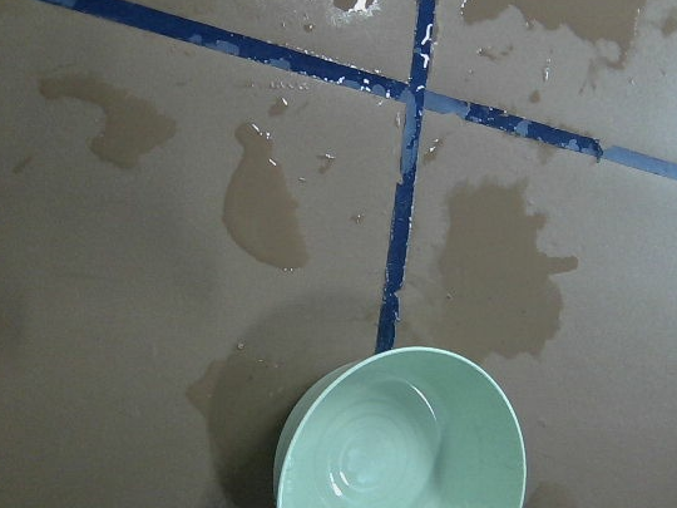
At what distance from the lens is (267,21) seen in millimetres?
271

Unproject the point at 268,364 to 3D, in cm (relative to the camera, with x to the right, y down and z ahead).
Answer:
(-3.2, 5.1, 26.7)

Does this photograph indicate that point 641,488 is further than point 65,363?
Yes

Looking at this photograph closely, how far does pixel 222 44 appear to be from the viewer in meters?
0.262

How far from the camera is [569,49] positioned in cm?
33.7

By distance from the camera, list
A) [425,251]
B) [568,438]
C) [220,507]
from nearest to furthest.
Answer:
[220,507] < [425,251] < [568,438]

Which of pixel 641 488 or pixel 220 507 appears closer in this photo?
pixel 220 507

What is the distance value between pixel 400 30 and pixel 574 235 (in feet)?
0.496

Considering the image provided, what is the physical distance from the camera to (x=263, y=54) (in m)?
0.269

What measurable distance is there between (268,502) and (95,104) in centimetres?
19.0

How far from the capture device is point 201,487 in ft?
0.835

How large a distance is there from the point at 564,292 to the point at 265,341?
176 mm

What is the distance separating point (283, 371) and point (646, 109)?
0.895 feet

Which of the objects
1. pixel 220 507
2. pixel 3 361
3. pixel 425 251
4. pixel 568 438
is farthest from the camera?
pixel 568 438

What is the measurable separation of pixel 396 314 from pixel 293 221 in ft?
0.230

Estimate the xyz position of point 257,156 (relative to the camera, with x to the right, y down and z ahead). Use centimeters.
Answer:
(-3.7, -4.5, 26.8)

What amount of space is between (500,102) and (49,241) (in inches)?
9.18

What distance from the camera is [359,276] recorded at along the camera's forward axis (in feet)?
0.935

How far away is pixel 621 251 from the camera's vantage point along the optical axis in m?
0.348

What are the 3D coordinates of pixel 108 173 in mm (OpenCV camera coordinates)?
(-95, -33, 244)

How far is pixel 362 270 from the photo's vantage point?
286 millimetres

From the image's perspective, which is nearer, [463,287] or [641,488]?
[463,287]

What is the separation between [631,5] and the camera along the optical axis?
35.5 cm
